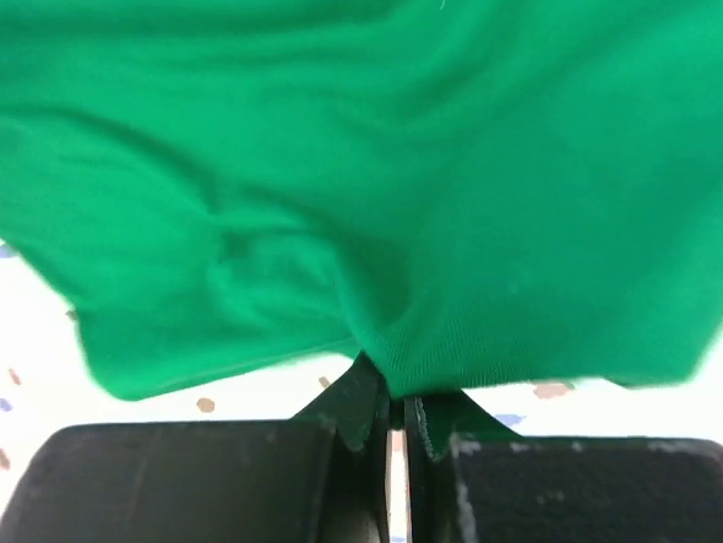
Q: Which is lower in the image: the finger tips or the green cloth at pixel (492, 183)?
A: The finger tips are lower in the image.
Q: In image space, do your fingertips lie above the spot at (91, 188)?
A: No.
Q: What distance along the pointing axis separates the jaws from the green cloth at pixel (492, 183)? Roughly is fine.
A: Something like 7cm.
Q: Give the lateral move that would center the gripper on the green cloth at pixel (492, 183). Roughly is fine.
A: 4cm right, roughly.
